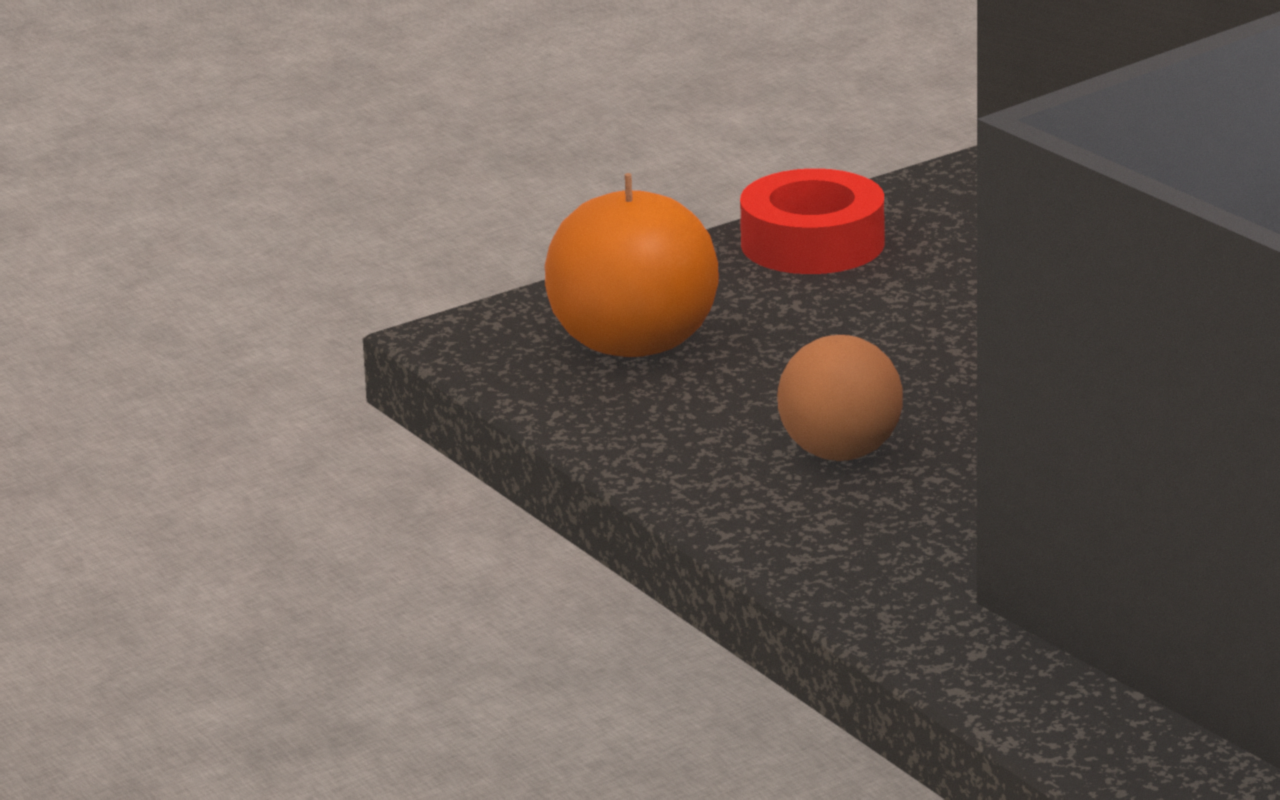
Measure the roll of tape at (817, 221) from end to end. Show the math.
Physical size ≈ 5.3 cm
Edge pixels: (741, 221), (883, 221)
Size in pixels = 883 - 741 = 142 px
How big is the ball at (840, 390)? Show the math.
Physical size ≈ 4.2 cm
Edge pixels: (840, 335), (840, 460)
Size in pixels = 460 - 335 = 125 px
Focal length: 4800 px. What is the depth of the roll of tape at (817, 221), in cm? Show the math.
Depth = focal length · physical size / size in pixels = 4800 · 5.3 / 142 = 179.2 cm
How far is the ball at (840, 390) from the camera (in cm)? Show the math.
Depth = focal length · physical size / size in pixels = 4800 · 4.2 / 125 = 161.3 cm
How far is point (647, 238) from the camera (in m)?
1.687
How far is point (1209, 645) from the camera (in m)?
1.460
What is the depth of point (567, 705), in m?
3.203
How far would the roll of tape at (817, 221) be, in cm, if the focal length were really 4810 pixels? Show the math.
Depth = focal length · physical size / size in pixels = 4810 · 5.3 / 142 = 179.5 cm
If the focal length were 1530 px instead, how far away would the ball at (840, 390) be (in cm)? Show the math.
Depth = focal length · physical size / size in pixels = 1530 · 4.2 / 125 = 51.4 cm
